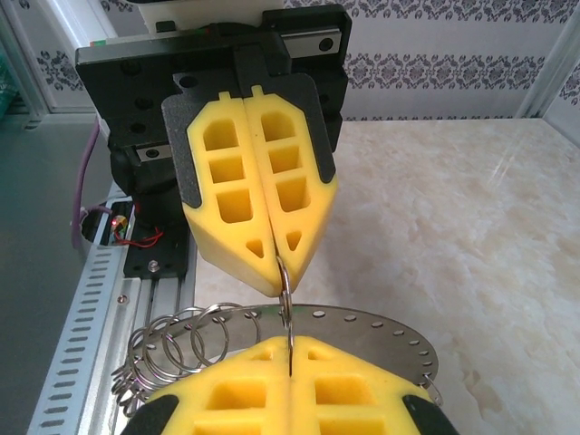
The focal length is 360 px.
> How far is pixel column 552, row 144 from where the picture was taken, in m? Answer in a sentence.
The depth of pixel column 552, row 144 is 0.682 m.
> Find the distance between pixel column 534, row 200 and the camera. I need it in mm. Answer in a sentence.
The distance between the lens and pixel column 534, row 200 is 553 mm.
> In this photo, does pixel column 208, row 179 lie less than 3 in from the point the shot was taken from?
No
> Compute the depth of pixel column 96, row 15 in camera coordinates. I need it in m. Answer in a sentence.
Along the camera's viewing axis, pixel column 96, row 15 is 0.352 m out.
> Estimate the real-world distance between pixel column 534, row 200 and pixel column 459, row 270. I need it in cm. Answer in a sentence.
As the crow flies, pixel column 534, row 200 to pixel column 459, row 270 is 22.2 cm.
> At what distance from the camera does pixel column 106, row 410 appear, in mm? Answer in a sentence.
The depth of pixel column 106, row 410 is 309 mm.
